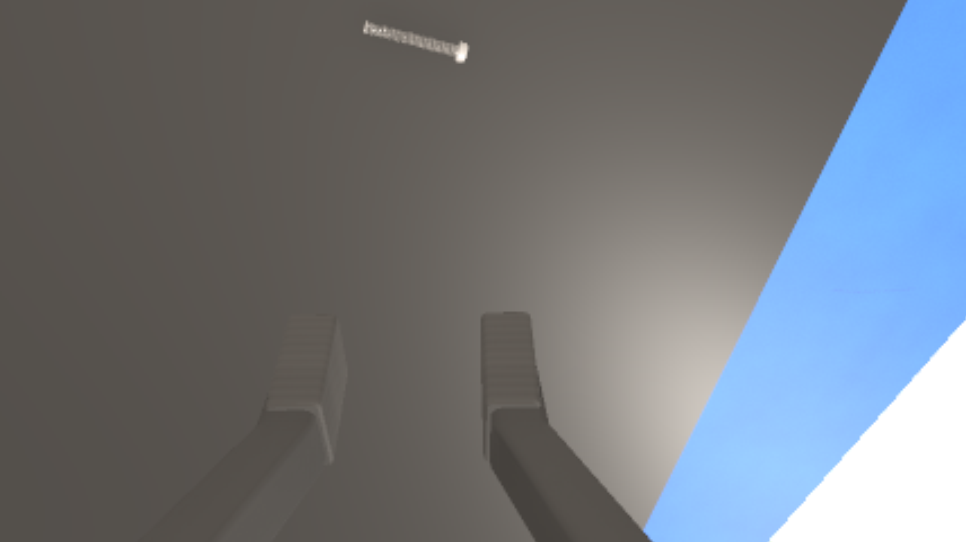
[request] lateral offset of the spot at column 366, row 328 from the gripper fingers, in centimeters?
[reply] Left 1.7 centimeters.
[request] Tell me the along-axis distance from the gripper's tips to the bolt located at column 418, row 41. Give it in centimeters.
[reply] Around 5.4 centimeters.
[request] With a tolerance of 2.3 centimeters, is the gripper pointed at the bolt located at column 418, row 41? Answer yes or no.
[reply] No.
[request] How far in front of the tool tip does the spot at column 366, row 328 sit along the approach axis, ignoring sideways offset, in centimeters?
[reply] Around 3.9 centimeters.
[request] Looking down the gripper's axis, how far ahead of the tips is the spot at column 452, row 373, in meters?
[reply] Around 0.039 meters.
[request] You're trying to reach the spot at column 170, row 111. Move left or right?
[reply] Left.
